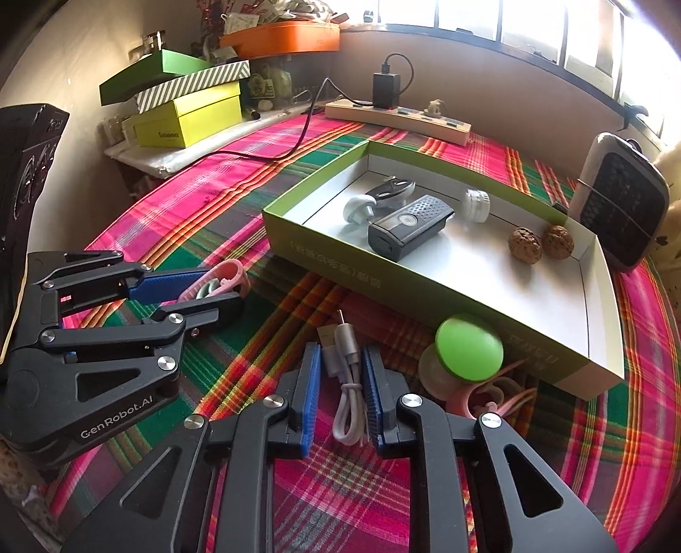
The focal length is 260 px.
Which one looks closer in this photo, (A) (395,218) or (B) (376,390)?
(B) (376,390)

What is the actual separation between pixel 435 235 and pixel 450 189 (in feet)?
0.207

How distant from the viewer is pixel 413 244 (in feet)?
0.506

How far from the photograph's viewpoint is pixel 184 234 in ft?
0.635

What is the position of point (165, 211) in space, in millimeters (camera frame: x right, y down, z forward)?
(-179, -77, 220)

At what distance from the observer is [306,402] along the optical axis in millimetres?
78

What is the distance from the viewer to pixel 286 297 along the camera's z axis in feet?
0.495

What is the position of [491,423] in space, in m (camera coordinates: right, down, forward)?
(0.047, 0.042, 0.061)

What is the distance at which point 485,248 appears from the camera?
17.5 cm

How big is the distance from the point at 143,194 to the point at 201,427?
0.991m

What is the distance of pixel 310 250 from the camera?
0.144m

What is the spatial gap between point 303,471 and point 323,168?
0.616 ft

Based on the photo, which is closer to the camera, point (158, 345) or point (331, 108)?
point (158, 345)

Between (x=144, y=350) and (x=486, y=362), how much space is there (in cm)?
13.8

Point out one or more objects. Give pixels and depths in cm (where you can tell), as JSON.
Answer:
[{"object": "green box", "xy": [384, 276], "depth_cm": 12.6}, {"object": "green round disc", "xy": [469, 349], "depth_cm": 9.6}, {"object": "coiled white USB cable", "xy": [347, 400]}]

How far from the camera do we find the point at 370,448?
9.9cm

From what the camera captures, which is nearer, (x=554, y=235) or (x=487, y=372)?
(x=487, y=372)

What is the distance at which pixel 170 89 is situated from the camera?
26.1cm
